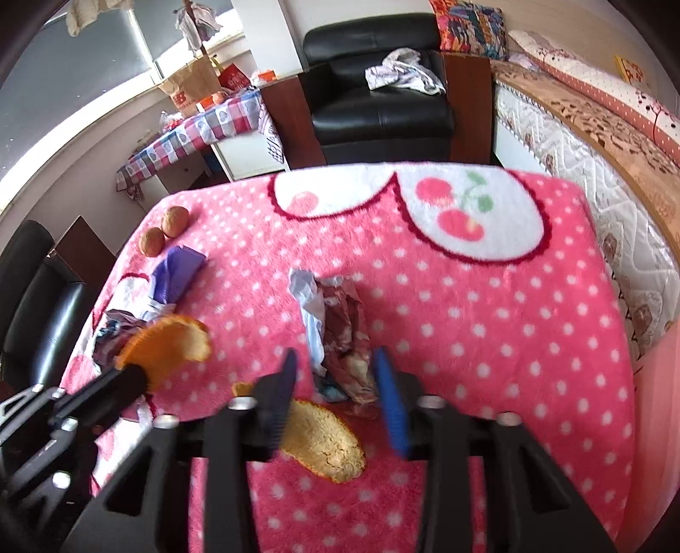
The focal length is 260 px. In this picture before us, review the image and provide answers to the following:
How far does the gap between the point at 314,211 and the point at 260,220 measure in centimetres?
5.2

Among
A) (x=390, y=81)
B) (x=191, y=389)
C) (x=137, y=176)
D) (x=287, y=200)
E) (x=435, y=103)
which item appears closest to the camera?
(x=191, y=389)

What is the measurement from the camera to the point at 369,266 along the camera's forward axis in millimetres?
163

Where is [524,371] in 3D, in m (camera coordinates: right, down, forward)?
(0.092, 0.041, 0.101)

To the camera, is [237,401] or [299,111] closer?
[237,401]

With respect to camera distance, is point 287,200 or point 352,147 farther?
point 352,147

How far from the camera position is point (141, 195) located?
136.9 centimetres

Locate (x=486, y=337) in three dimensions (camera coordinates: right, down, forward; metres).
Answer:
(0.076, 0.025, 0.118)

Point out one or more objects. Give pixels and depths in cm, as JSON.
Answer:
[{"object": "crumpled wrapper", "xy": [340, 335], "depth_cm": 12.1}]

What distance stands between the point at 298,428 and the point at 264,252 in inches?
5.21

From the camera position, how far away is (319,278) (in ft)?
0.530

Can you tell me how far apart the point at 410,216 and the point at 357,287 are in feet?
0.229

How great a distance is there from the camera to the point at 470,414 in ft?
0.325

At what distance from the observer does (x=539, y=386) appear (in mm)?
93

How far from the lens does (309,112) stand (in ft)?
2.832

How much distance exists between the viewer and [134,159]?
1.105 meters

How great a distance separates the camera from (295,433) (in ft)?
0.349

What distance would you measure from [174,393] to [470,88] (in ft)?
3.636
